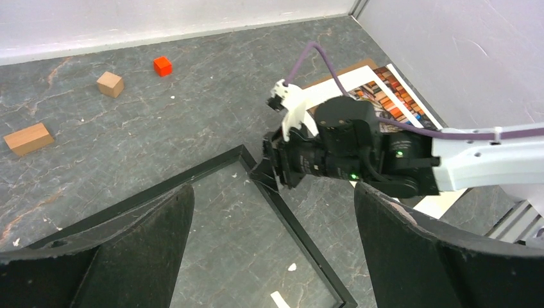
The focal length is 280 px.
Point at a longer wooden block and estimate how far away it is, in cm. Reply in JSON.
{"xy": [29, 139], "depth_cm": 41.0}
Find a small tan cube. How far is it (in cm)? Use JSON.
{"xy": [110, 81], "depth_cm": 48.8}
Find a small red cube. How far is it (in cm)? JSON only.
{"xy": [161, 63], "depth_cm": 54.6}
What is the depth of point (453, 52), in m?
0.71
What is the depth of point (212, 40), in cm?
65.0
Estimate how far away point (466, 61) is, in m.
0.70
